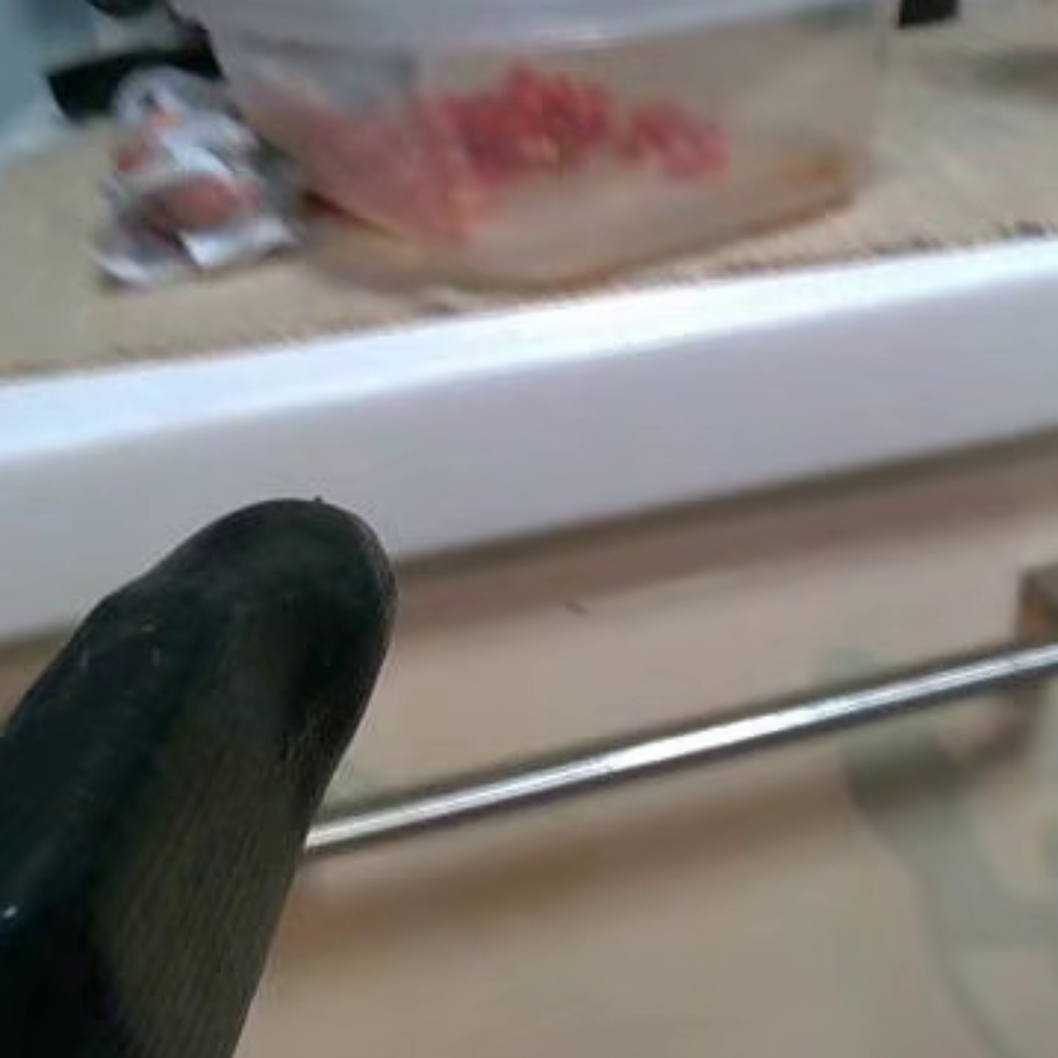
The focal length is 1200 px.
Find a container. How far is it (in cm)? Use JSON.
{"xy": [567, 98], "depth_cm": 20.6}
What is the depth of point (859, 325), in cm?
22.1
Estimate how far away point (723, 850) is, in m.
0.291
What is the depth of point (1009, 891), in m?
0.331
